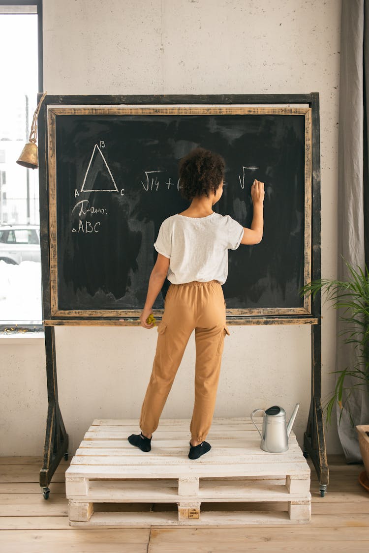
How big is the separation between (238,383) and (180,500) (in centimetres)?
81

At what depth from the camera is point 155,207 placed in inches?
85.6

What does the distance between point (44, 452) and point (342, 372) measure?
153 centimetres

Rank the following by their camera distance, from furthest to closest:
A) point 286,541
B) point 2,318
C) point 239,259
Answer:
1. point 2,318
2. point 239,259
3. point 286,541

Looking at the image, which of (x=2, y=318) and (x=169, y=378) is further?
(x=2, y=318)

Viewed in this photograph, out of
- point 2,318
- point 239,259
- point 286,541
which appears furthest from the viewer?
point 2,318

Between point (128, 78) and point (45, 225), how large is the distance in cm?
94

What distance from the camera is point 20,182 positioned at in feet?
8.57

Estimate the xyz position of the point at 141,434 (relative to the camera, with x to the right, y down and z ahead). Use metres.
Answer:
(-0.20, 0.75, 2.10)

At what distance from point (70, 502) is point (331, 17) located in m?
2.76

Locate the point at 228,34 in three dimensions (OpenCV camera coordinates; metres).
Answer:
(0.24, -1.31, 2.38)

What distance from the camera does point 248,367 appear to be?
2543mm

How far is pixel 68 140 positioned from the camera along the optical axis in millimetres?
2154

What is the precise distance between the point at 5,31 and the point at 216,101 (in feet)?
4.61

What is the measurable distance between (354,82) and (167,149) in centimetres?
106

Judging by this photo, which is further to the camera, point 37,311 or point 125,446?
point 37,311

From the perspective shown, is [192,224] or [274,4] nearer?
[192,224]

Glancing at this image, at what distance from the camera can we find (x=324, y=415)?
254cm

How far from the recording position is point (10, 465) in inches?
97.0

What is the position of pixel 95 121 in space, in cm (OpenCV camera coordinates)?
(-43, -76, 215)

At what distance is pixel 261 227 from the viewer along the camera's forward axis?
2.10 m

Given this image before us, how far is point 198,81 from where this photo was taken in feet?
7.86

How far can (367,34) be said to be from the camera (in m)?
2.26
